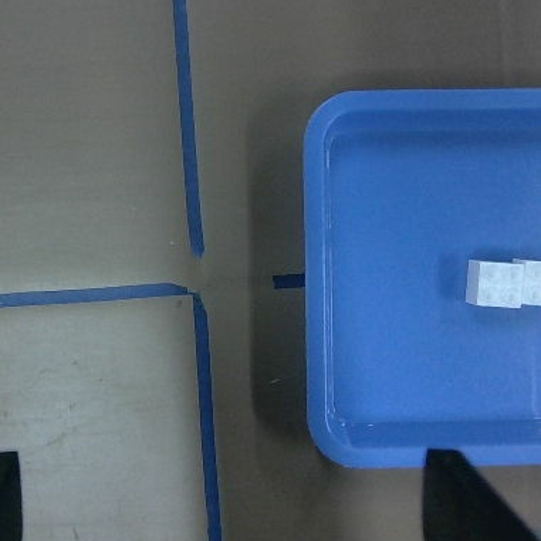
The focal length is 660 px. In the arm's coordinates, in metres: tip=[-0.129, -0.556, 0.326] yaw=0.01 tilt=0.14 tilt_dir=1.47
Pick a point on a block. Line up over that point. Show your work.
Block: at (493, 283)
Spot straight below the gripper: (188, 308)
Offset right in the image ~ 0.218 m
Offset up in the image ~ 0.016 m
Image right, in the arm's axes = (cos(yaw), sin(yaw)) = (cos(0.01), sin(0.01)) = (1.000, 0.010)
Image up, in the arm's axes = (-sin(yaw), cos(yaw)) = (-0.010, 1.000)
Move = offset right * image right + offset up * image up = 0.218 * (1.000, 0.010) + 0.016 * (-0.010, 1.000) = (0.218, 0.018) m
New position = tip + move = (-0.129, -0.556) + (0.218, 0.018) = (0.089, -0.538) m
Length of the move = sqrt(0.218**2 + 0.018**2) = 0.219 m
Lined up before moving (within 0.02 m)? 0.219 >= 0.02, so no
